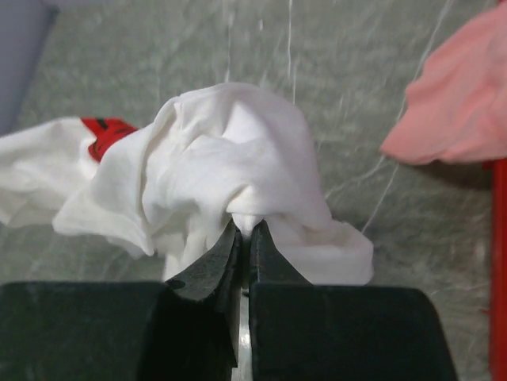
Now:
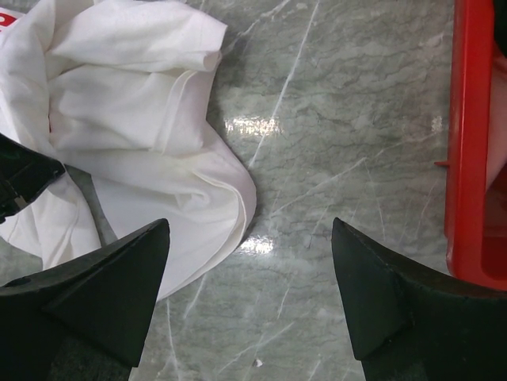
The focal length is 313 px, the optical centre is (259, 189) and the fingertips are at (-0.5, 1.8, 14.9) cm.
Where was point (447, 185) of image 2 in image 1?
[489, 329]
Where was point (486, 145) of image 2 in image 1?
out of view
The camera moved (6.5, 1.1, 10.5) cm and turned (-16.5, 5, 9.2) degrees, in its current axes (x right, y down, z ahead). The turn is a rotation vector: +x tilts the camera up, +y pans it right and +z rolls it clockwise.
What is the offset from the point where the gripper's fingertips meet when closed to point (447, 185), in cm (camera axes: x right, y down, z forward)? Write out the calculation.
Same point in image 1: (489, 329)
Lens distortion: small, but the point shifts too little to triangulate reliably
Depth ≈ 21.9 cm
Right of the camera = (x - centre x) * depth / focal length = (447 - 259) * 21.9 / 313 = 13.2 cm
Down from the camera = (y - centre y) * depth / focal length = (185 - 189) * 21.9 / 313 = -0.3 cm
From the fingertips = (right, down, depth) - fingertips = (13.2, -0.3, 21.9) - (-0.5, 1.8, 14.9) = (13.7, -2.1, 7.0) cm
If I closed now, would that point be between the fingertips? no
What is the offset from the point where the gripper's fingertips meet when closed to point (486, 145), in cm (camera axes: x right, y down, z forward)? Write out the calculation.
Same point in image 1: out of view, so can't triangulate
Depth ≈ 16.1 cm
Right of the camera ≈ 11.9 cm
Down from the camera ≈ -2.3 cm
From the fingertips = (right, down, depth) - fingertips = (11.9, -2.3, 16.1) - (-0.5, 1.8, 14.9) = (12.4, -4.1, 1.2) cm
If I closed now, would that point be between the fingertips? no
